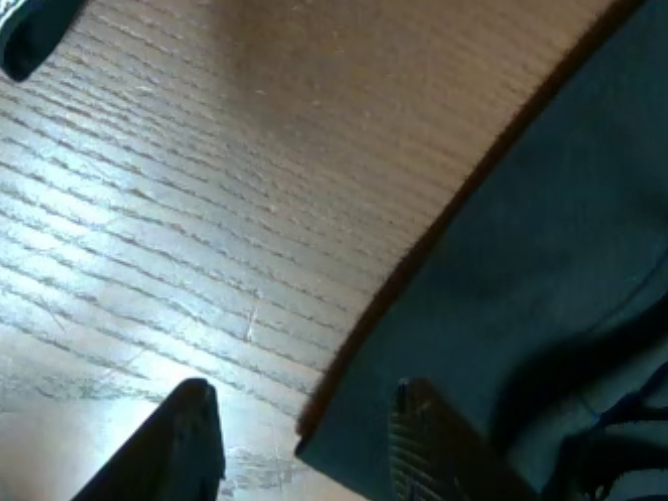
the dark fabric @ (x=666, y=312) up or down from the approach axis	down
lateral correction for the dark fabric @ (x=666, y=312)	right
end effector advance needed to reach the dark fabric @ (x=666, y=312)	0.09m
